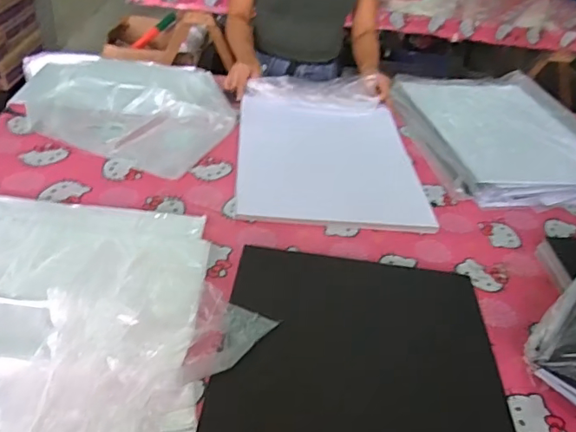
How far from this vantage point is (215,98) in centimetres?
133.1

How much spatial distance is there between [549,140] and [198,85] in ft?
3.014

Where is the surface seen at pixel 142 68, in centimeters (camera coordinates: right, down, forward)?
(-40.2, -40.8, 145.0)

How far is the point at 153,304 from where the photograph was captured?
2.263 feet

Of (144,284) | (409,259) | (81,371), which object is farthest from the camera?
(409,259)

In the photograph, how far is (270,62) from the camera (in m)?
1.566

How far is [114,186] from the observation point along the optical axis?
0.999m

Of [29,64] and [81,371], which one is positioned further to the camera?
[29,64]

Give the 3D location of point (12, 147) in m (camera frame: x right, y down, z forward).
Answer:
(-0.561, -0.141, 1.077)

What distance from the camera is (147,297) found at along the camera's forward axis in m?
0.701

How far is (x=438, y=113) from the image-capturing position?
138.1 centimetres

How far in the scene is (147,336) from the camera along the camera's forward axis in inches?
26.27

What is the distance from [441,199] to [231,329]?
0.585 metres

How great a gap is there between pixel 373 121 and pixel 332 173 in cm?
30.0

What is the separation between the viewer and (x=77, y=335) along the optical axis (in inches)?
25.07

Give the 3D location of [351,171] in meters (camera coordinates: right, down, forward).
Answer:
(0.138, -0.096, 1.109)

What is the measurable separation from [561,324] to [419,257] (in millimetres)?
270

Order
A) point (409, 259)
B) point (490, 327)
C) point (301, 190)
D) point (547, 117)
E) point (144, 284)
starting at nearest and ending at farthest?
point (144, 284), point (490, 327), point (409, 259), point (301, 190), point (547, 117)

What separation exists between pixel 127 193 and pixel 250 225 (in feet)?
0.796

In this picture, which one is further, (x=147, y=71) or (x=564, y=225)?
(x=147, y=71)

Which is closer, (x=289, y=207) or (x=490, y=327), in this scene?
(x=490, y=327)

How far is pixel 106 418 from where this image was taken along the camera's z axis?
605 mm

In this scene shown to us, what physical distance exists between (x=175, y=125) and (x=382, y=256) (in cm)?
58.9
